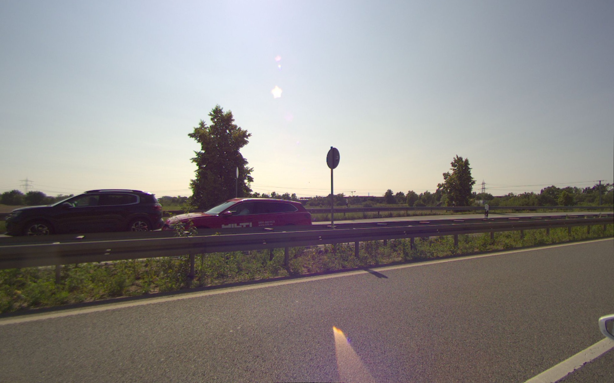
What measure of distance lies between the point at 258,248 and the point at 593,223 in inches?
716

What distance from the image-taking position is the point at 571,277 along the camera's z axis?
19.3 ft

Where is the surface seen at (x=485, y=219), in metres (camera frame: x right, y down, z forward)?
(6.14, 0.86, 11.00)

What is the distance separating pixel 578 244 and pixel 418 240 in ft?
16.6

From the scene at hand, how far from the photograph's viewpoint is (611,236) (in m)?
12.6

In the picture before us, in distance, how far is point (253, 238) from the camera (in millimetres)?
6308

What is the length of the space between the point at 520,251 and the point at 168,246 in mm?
8825

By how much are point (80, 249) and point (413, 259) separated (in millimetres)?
6467

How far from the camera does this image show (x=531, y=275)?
238 inches

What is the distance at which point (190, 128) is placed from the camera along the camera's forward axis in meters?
20.4

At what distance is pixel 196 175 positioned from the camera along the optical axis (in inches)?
835

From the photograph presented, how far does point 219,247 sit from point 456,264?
503 cm

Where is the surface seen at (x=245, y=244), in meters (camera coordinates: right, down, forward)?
(-1.25, 0.94, 6.14)

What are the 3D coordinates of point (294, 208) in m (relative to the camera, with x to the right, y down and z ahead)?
(-0.51, 0.50, 10.88)

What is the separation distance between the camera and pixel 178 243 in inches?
218

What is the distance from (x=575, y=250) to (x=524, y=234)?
3502 millimetres

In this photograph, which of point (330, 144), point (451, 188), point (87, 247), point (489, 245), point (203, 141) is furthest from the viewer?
point (451, 188)

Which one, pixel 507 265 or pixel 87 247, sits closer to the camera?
pixel 87 247

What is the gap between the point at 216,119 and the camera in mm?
21723

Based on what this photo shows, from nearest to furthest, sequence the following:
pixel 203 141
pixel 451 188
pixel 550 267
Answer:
pixel 550 267 < pixel 203 141 < pixel 451 188

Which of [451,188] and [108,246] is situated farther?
[451,188]

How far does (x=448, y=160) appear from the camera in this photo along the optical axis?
1570 inches

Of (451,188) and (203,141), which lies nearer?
(203,141)
